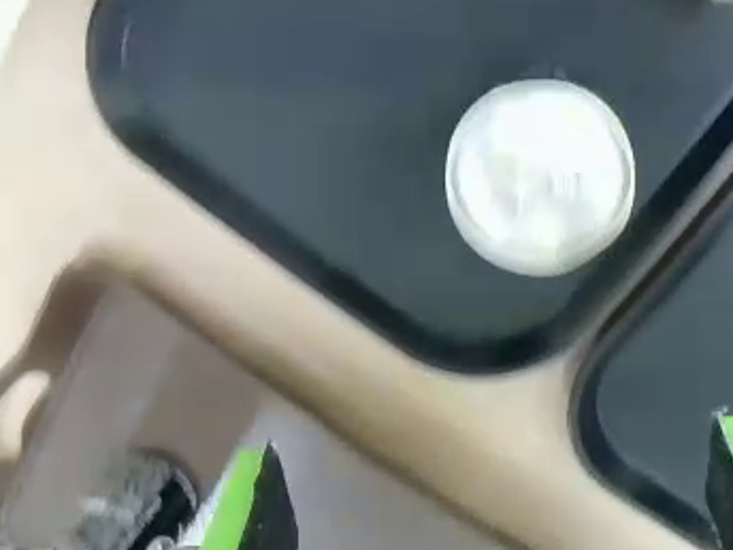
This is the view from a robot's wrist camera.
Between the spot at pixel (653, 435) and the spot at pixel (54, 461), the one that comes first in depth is the spot at pixel (653, 435).
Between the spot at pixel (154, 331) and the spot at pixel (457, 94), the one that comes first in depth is the spot at pixel (457, 94).
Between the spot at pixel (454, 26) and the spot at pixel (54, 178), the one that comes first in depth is the spot at pixel (454, 26).
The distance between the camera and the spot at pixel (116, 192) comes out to 366 millimetres.
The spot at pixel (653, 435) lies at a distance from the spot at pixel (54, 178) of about 325 millimetres.
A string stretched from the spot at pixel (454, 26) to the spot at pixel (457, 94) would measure 29 millimetres.
